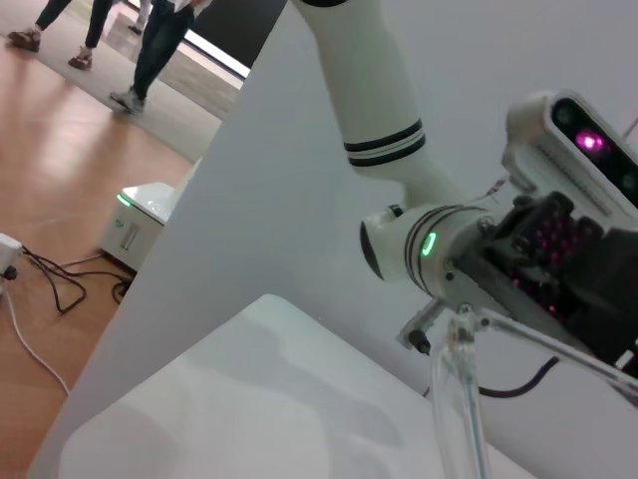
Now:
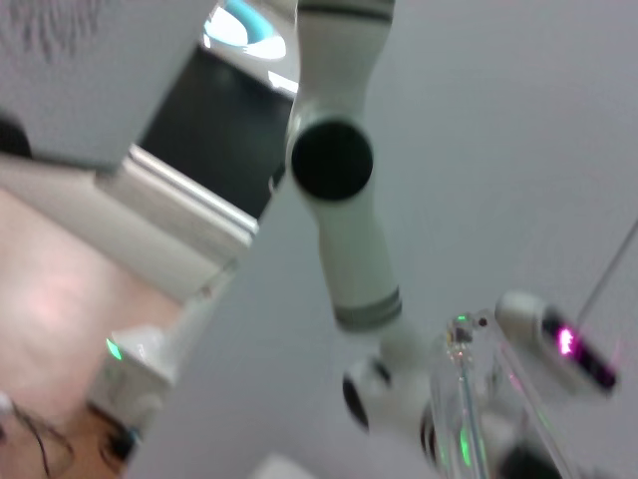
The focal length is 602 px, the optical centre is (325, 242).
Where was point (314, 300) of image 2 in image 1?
[313, 143]
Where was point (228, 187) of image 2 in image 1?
[245, 41]
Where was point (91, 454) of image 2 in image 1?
[102, 295]
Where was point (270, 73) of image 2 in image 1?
out of view
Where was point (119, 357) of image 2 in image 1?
[128, 206]
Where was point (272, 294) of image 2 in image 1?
[269, 135]
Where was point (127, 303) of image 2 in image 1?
[139, 156]
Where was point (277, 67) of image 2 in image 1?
out of view
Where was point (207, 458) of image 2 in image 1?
[200, 296]
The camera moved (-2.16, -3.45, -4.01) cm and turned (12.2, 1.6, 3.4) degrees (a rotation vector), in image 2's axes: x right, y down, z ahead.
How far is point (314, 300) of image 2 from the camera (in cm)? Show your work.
Same point in image 1: (313, 143)
Lens distortion: small
Without the rotation = (313, 143) rotated by (-12.2, -1.6, -3.4) degrees = (294, 273)
Shift in y = 273 - 300 = -27 px
Pixels from centre = 273 - 242 = 31 px
Depth = (focal length * move down - pixels from centre * move ahead) / shift = (602 * (-3.45) - 31 * (-4.01)) / (-27) = (-2076.9 - (-124.31)) / (-27) = -1952.59 / (-27) = 72.3 cm
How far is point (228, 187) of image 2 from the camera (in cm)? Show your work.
Same point in image 1: (245, 41)
Lens distortion: small
Without the rotation = (245, 41) rotated by (-12.2, -1.6, -3.4) degrees = (224, 181)
Shift in y = 181 - 187 = -6 px, too small to triangulate
Estimated depth ~ 520.2 cm
